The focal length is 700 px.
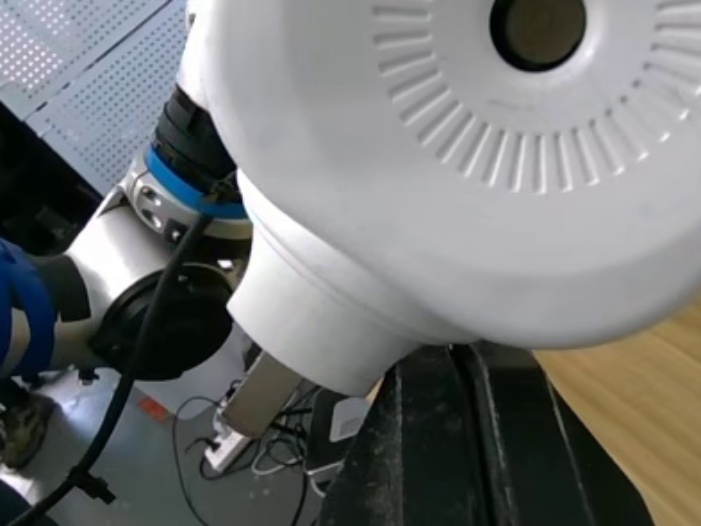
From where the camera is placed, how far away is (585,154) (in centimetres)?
6.3

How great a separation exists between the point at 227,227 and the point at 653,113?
0.252 meters

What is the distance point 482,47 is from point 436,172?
0.012 m

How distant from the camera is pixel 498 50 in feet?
0.217

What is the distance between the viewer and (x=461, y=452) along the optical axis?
0.224 ft

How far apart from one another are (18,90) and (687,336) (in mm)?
1292

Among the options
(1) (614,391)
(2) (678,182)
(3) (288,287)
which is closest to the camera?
(2) (678,182)

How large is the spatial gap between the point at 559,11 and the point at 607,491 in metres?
0.046

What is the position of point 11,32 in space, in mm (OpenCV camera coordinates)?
(-614, -418, 1302)

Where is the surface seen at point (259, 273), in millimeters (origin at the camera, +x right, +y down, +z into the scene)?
(-11, 1, 88)

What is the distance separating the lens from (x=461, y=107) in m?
0.065

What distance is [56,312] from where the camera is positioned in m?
0.298

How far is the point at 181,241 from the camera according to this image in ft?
0.968

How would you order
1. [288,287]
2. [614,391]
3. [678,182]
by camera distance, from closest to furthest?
1. [678,182]
2. [288,287]
3. [614,391]

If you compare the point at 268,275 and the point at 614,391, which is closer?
the point at 268,275

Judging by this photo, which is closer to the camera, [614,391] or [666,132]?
[666,132]

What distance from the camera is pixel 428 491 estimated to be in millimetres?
64

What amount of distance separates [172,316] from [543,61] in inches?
10.17

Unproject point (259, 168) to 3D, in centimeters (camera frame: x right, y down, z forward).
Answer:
(-0.8, -0.8, 6.3)

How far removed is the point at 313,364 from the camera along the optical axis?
0.083 metres

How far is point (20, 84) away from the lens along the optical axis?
4.422 feet

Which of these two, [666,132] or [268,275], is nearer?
[666,132]

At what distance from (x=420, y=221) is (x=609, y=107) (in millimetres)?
20
